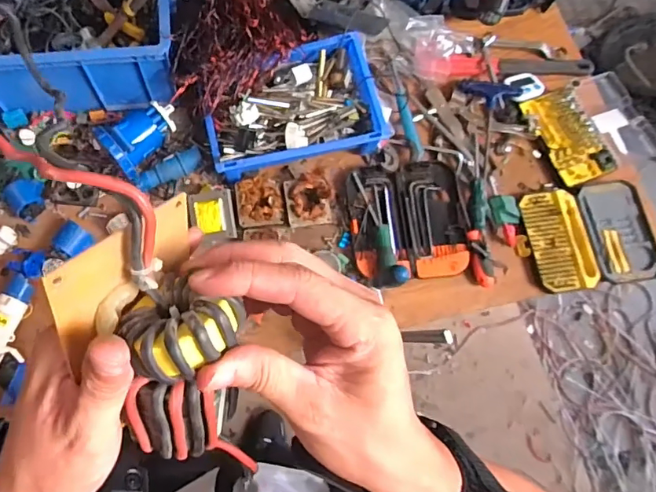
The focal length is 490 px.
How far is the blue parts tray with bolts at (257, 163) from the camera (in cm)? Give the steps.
Edges: (204, 126), (377, 88)
Actual size ≈ 32.7 cm
Size in the image = √((377 − 204)² + (126 − 88)²) = 177 px
Distance = focal length × actual size ÷ size in the image = 490 × 32.7 ÷ 177 = 90.5 cm
